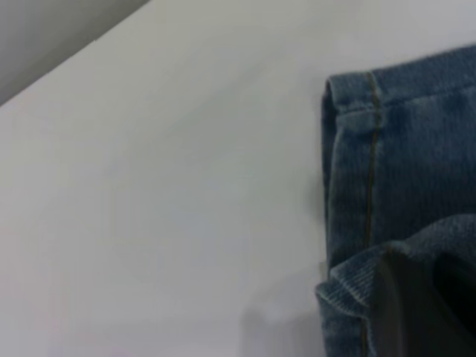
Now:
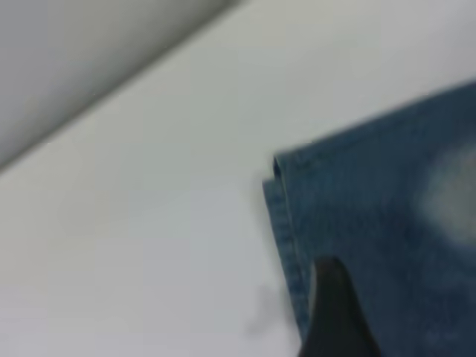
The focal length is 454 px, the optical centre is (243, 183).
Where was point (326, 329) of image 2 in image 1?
on the gripper
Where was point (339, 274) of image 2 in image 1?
on the gripper
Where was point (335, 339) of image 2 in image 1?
on the gripper
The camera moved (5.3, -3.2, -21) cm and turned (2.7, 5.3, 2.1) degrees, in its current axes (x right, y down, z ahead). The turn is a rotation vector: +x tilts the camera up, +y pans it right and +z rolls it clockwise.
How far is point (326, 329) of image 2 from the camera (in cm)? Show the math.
Same point in image 1: it moves with the camera, so can't triangulate
Depth by eye ≈ 9.0 cm
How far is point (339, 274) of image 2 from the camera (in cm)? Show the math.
Same point in image 1: it moves with the camera, so can't triangulate
Depth by eye ≈ 11.2 cm
